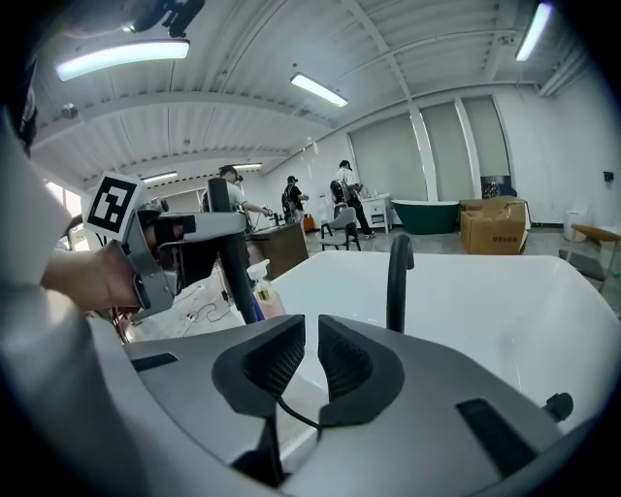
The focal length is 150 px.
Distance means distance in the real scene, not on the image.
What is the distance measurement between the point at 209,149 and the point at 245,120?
1.311 meters

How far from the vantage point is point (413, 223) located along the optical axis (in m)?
2.366

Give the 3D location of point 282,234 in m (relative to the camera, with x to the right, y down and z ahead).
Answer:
(-0.307, -0.109, 1.597)

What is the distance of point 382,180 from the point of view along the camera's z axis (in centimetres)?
311.3

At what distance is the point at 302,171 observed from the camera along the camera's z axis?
176.42 inches

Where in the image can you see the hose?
(291,416)

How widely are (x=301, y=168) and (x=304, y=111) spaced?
7.960ft

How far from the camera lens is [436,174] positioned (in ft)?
7.540

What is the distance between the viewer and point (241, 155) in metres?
3.520

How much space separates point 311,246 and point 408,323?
105.86 inches

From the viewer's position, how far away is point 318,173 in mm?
4100

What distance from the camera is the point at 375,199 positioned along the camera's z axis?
9.456ft

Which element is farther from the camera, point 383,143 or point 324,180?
point 324,180

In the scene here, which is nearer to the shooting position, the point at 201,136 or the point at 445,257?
the point at 445,257

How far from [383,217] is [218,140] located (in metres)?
4.023

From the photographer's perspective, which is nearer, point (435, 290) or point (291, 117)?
point (435, 290)

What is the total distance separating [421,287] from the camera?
65.7 cm

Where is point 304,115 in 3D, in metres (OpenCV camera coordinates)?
(-0.138, -2.601, 2.448)
